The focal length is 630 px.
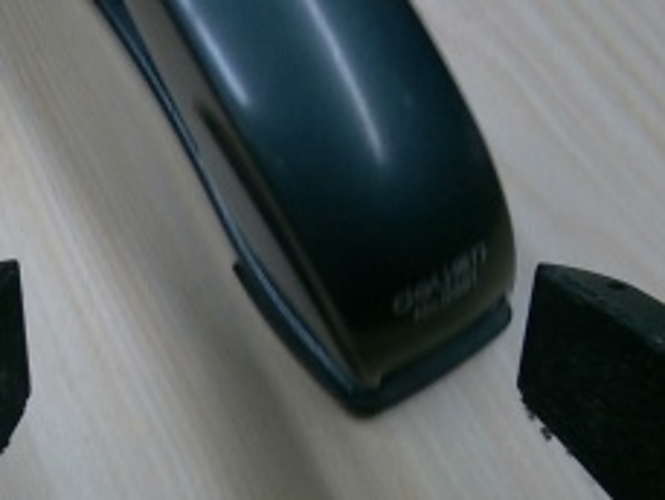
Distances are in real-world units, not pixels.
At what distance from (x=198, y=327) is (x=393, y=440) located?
0.06 metres

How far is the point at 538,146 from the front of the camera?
183 mm

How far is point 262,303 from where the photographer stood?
15.9cm

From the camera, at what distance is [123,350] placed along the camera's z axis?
0.515 feet

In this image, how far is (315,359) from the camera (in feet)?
0.50

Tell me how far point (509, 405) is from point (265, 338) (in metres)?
0.06

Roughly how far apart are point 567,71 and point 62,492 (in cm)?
17.6

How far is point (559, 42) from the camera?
192mm

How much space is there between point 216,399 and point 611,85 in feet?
0.45

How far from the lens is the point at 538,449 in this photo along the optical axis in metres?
0.16

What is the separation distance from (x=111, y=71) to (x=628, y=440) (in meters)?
0.16

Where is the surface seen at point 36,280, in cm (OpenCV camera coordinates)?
(-8.0, 0.8, 16.0)

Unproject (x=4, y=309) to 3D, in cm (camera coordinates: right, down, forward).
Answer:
(-4.5, 0.8, 8.1)

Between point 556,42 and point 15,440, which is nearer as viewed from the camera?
point 15,440

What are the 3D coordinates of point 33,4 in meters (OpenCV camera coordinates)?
(-0.092, -0.076, 0.182)

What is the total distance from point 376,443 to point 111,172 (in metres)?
0.10

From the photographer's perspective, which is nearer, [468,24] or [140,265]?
[140,265]

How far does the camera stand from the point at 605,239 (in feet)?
0.58

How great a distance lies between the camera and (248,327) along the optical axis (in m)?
0.16

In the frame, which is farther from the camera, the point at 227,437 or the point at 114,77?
the point at 114,77

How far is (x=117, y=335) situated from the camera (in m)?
0.16
